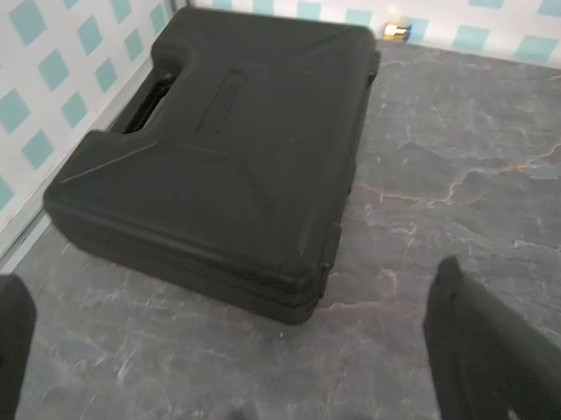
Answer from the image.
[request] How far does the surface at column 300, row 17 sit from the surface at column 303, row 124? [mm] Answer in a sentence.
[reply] The distance is about 205 mm.
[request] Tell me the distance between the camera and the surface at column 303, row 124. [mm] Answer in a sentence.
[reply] It's about 326 mm away.
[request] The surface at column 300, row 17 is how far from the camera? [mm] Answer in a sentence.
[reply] The surface at column 300, row 17 sits about 462 mm away.
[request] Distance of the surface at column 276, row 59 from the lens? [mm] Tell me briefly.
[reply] Maybe 406 mm.
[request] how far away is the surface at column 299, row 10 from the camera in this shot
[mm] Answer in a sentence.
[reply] I'd say 460 mm.
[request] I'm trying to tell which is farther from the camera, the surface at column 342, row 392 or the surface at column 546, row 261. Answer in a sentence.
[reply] The surface at column 546, row 261 sits farther back.
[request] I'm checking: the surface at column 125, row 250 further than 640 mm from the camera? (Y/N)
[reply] N
